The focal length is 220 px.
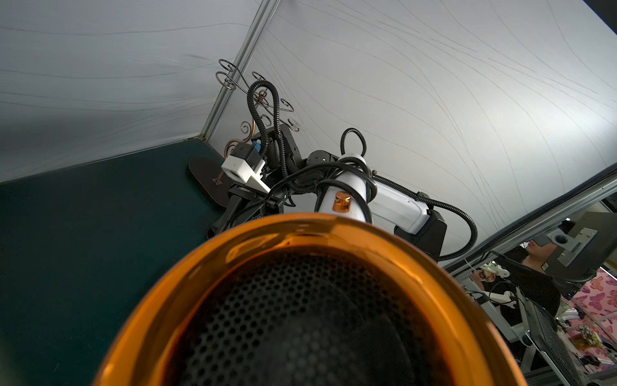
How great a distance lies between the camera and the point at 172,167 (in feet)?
2.16

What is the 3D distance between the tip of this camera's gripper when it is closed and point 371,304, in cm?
3.4

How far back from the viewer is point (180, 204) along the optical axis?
594mm

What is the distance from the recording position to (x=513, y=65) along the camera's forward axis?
1.827 feet

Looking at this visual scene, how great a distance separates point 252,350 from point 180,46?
0.66 meters

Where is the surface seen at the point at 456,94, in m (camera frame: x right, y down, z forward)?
(0.428, -0.243, 0.612)

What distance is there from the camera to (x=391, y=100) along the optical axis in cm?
66.4

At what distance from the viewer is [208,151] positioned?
81.3 cm

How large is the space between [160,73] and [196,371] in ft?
2.14

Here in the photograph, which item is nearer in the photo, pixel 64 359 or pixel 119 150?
pixel 64 359

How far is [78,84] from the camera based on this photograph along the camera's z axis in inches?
15.89

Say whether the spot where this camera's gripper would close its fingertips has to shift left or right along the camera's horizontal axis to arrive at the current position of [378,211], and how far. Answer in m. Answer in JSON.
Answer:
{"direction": "right", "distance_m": 0.139}

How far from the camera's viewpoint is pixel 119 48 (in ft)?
1.38

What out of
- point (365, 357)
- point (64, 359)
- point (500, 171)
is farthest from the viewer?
point (500, 171)

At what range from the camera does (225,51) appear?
673 mm

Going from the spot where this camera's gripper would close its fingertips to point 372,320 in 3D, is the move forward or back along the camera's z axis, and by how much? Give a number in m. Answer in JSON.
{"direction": "back", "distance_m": 0.025}

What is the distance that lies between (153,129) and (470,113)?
36.34 inches

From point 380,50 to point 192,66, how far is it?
0.54 m

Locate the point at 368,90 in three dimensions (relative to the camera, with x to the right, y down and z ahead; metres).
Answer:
(0.198, -0.279, 0.674)

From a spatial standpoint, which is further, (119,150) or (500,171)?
(500,171)

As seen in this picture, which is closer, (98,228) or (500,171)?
(98,228)

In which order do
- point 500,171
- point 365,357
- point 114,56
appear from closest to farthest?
point 365,357, point 114,56, point 500,171

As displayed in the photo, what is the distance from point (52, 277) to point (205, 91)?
0.58 metres

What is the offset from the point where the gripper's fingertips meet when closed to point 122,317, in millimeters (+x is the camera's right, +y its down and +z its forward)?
(-320, 165, 284)

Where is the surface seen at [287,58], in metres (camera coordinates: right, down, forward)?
(-0.059, -0.395, 0.716)

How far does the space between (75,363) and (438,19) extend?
0.98 metres

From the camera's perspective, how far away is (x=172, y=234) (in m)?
0.53
